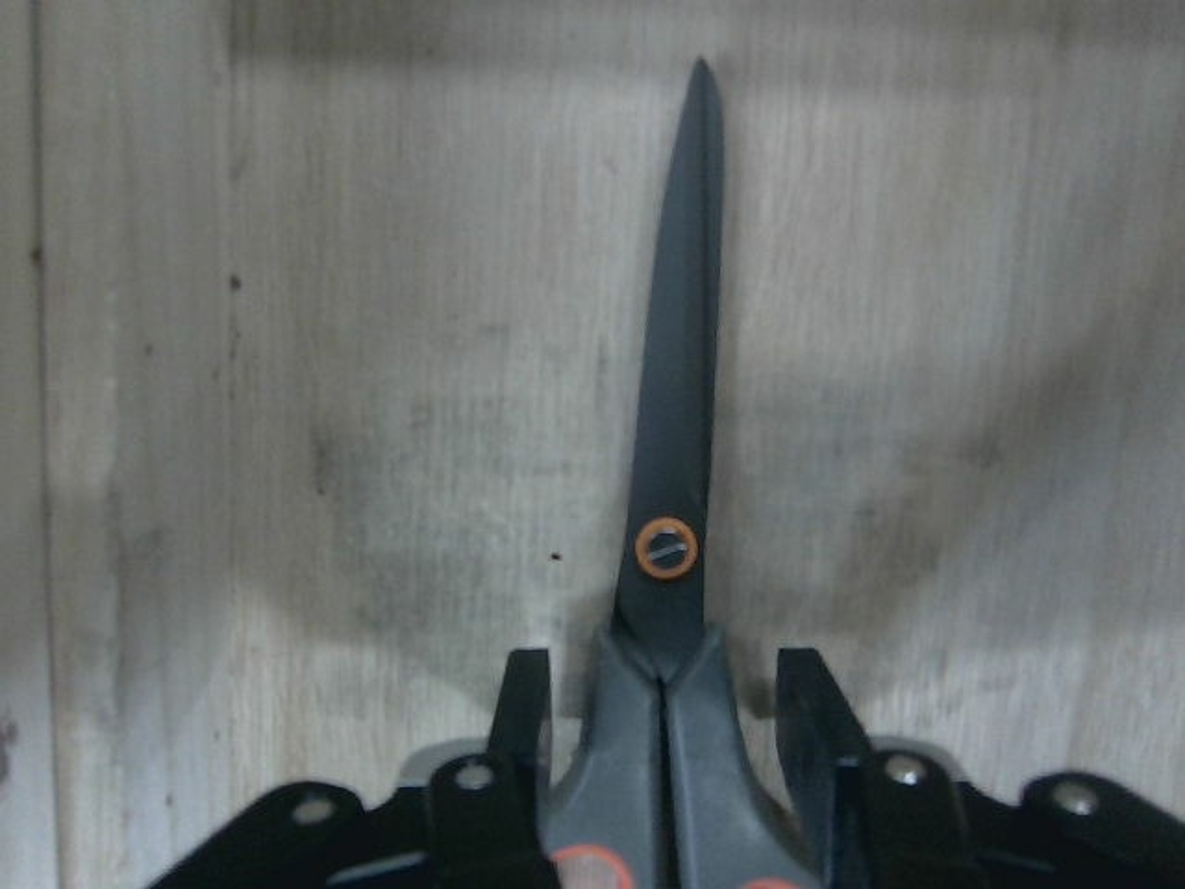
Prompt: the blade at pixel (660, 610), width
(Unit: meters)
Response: 0.012 m or so.

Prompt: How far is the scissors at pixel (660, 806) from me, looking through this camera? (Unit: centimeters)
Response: I'd say 13.8 cm.

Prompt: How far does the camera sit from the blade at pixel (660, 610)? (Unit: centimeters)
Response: 14.6 cm or so.

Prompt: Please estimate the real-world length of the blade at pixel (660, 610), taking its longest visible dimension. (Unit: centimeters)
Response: That's around 9.4 cm.

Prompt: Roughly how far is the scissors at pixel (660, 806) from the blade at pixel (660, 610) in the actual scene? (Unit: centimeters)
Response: Around 3.1 cm.

